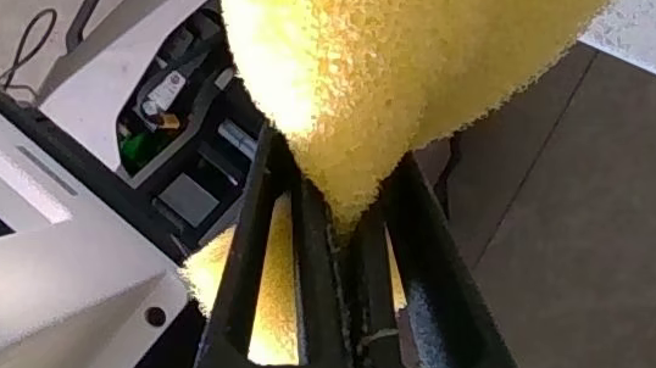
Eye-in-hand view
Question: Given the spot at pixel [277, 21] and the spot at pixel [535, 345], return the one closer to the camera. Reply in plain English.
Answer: The closer one is the spot at pixel [277, 21].

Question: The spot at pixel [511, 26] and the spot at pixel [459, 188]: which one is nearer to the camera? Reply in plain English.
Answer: It's the spot at pixel [511, 26].

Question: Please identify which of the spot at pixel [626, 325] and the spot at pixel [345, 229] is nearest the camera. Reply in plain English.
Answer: The spot at pixel [345, 229] is closer.

